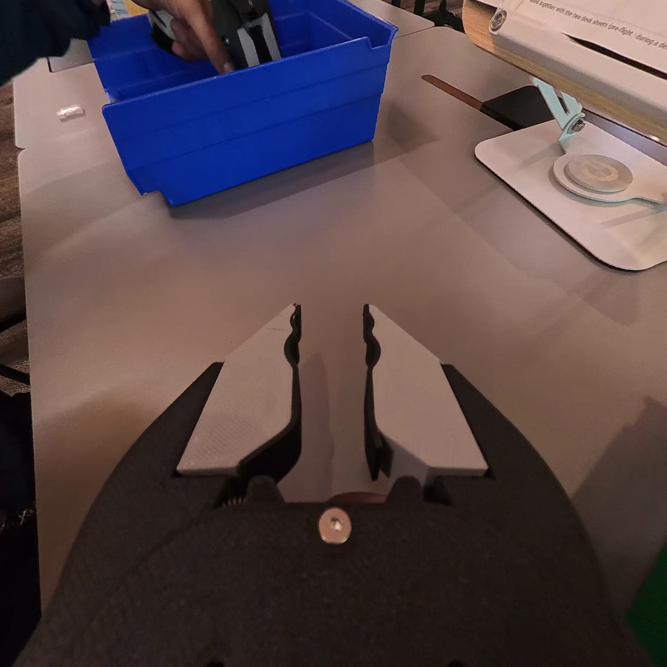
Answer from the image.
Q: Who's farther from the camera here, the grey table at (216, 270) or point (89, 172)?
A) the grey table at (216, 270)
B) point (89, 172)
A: B)
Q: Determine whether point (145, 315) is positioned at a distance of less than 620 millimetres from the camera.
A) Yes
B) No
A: A)
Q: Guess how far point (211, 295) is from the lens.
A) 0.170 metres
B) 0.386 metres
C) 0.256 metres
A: C)
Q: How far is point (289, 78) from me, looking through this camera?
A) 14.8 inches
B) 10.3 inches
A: B)
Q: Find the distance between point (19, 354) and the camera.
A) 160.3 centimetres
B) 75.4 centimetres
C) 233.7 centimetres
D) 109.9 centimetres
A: D)
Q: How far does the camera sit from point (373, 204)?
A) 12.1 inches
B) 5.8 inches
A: A)
